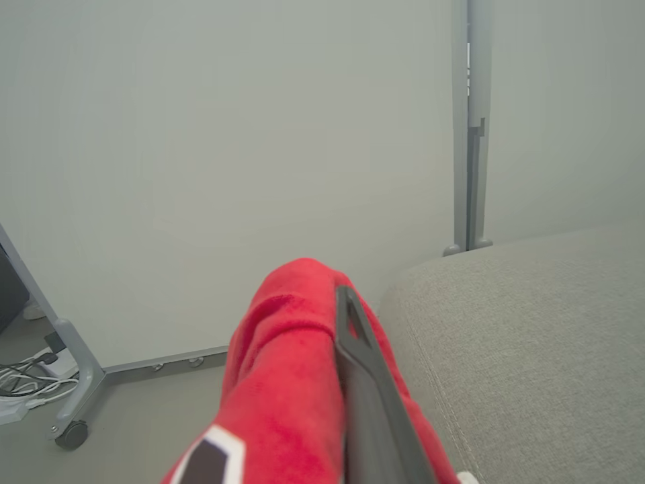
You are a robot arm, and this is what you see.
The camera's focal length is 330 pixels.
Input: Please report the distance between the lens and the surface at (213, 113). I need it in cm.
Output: 62 cm.
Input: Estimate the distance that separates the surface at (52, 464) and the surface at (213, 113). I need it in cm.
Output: roughly 81 cm
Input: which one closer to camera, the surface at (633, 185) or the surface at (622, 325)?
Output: the surface at (622, 325)
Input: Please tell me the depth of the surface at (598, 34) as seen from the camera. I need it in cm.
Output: Around 60 cm.
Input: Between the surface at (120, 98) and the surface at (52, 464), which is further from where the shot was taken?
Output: The more distant is the surface at (52, 464).
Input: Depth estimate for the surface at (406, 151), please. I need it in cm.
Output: About 68 cm from the camera.
